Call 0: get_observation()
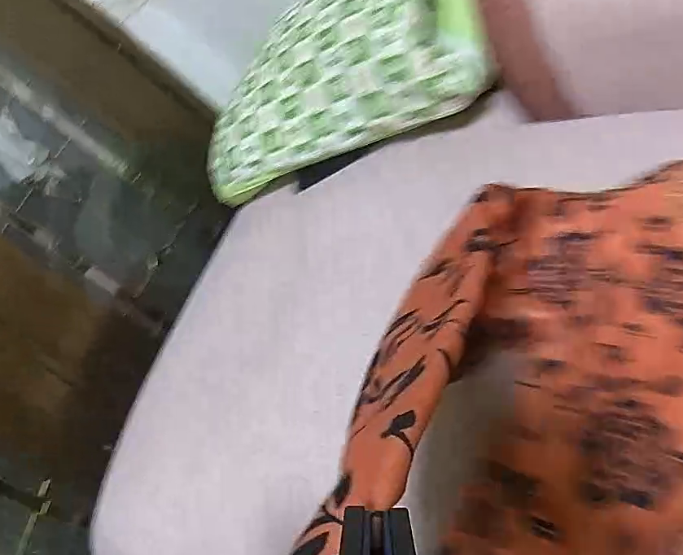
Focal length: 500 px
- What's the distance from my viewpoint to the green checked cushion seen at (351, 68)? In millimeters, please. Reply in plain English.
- In camera coordinates, the green checked cushion seen at (351, 68) has a depth of 577 millimetres.
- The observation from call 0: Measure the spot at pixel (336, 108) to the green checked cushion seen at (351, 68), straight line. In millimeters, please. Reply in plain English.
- From the spot at pixel (336, 108) to the green checked cushion seen at (351, 68) it is 57 millimetres.
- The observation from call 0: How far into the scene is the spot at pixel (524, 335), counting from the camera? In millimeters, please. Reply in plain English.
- From where the picture was taken, the spot at pixel (524, 335) is about 347 millimetres away.
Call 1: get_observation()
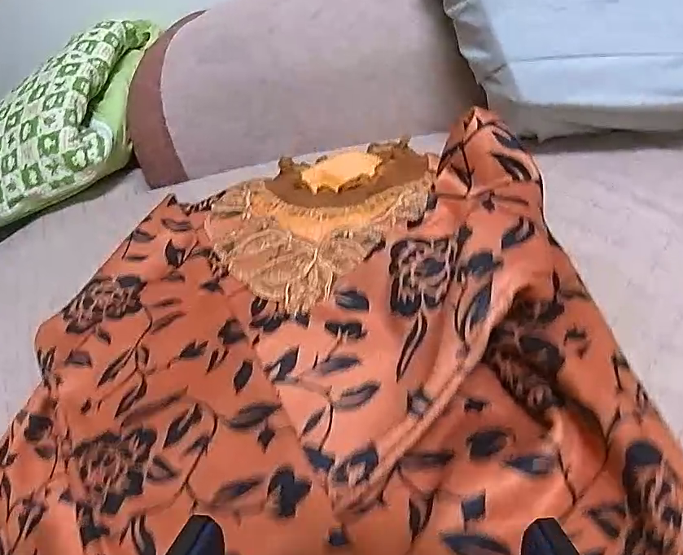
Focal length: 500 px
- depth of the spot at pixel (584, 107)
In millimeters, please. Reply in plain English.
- From the look of it, the spot at pixel (584, 107) is 388 millimetres from the camera.
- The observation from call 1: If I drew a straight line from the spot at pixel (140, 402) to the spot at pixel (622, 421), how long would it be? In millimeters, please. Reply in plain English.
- Measured in 3D, the distance from the spot at pixel (140, 402) to the spot at pixel (622, 421) is 264 millimetres.
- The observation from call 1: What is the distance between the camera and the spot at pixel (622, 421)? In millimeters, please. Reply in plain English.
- From where the picture was taken, the spot at pixel (622, 421) is about 181 millimetres away.
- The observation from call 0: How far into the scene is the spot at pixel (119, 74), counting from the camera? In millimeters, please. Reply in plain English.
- The spot at pixel (119, 74) is at a depth of 996 millimetres.
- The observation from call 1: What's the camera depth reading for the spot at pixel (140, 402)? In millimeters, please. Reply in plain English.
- The depth of the spot at pixel (140, 402) is 283 millimetres.
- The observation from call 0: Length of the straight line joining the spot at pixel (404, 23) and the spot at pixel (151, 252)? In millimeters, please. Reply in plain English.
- The 3D distance between the spot at pixel (404, 23) and the spot at pixel (151, 252) comes to 814 millimetres.
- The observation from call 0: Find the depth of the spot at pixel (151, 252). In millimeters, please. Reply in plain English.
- The spot at pixel (151, 252) sits 1117 millimetres from the camera.
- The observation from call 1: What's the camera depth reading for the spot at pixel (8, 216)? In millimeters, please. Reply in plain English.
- The depth of the spot at pixel (8, 216) is 654 millimetres.
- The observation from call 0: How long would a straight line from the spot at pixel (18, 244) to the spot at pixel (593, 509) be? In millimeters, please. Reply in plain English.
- From the spot at pixel (18, 244) to the spot at pixel (593, 509) it is 1129 millimetres.
